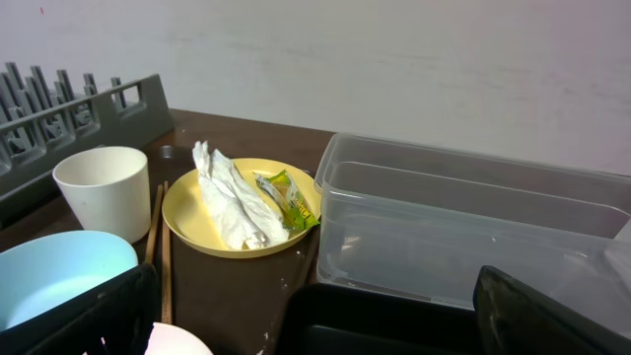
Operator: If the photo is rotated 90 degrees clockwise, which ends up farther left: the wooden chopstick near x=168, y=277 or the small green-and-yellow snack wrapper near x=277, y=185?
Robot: the wooden chopstick
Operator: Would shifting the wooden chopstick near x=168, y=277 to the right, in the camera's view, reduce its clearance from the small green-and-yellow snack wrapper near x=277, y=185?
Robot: yes
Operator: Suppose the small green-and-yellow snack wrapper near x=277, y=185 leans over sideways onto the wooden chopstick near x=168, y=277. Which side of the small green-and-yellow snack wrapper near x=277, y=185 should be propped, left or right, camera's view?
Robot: left
